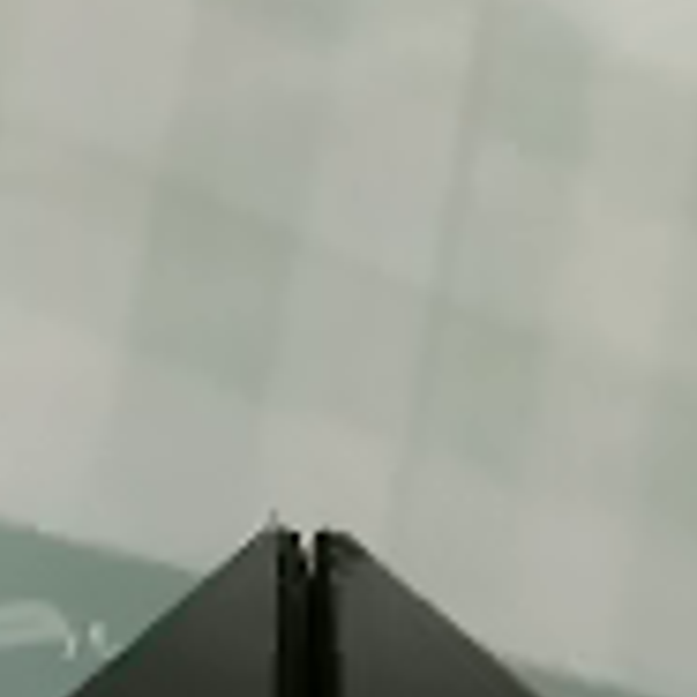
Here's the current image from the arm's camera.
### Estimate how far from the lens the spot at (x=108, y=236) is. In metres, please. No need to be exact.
about 0.39 m

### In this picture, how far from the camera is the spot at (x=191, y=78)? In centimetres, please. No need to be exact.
about 40 cm

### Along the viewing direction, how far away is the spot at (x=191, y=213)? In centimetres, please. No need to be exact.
about 40 cm

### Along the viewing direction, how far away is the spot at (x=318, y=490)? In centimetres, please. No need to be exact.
about 41 cm

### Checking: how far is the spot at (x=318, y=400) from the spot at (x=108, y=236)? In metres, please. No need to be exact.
about 0.06 m

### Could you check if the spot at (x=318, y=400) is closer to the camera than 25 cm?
no

